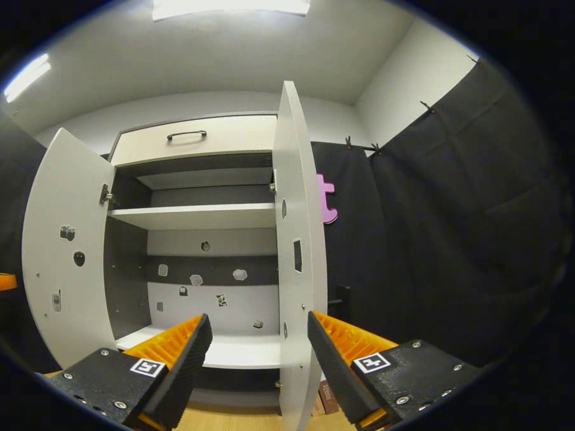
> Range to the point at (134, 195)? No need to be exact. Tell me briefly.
Maybe 57 cm.
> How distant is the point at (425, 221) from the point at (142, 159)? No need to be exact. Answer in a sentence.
It comes to 115 cm.
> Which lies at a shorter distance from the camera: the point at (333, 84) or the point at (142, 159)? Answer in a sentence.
The point at (142, 159) is nearer.
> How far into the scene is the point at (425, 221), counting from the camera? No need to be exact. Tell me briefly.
81 cm, roughly.
